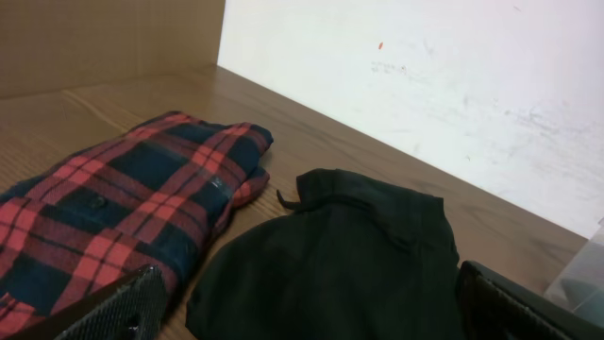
Left or right of the claw is the red plaid shirt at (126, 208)?
left
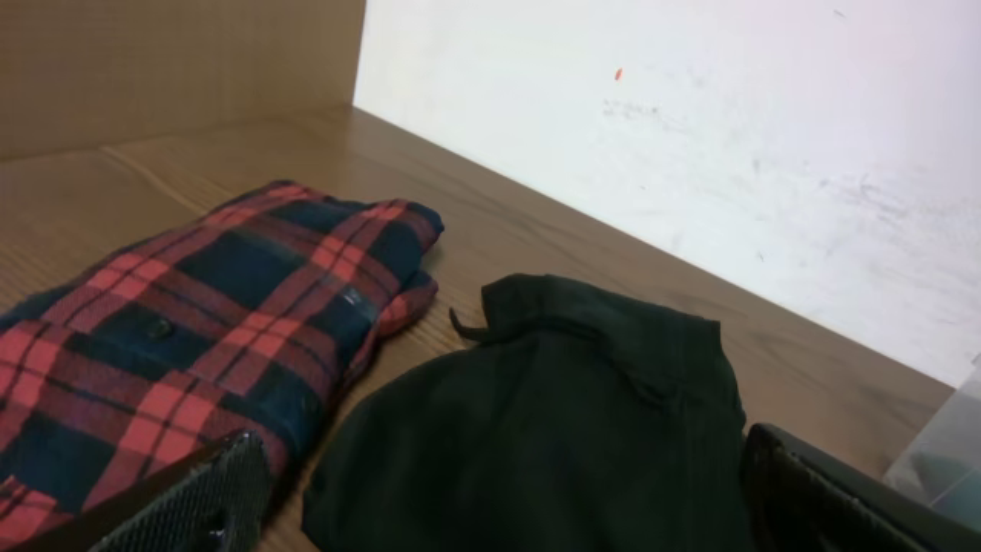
Left or right of the claw is the teal garment at (554, 442)?
right
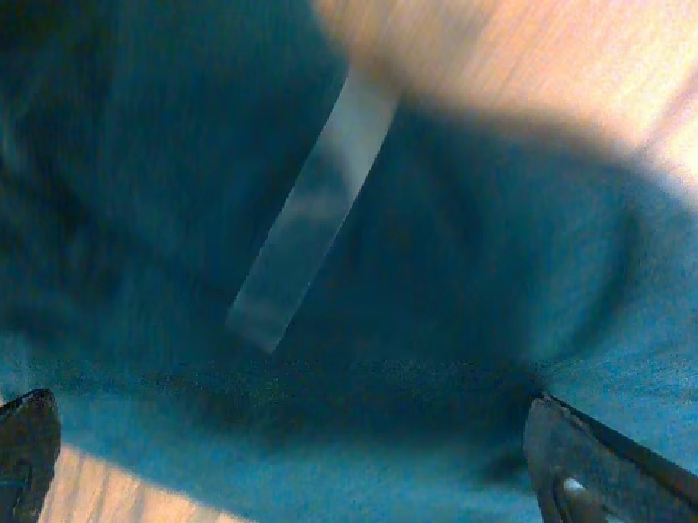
Left or right of the claw is the teal garment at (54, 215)?
left
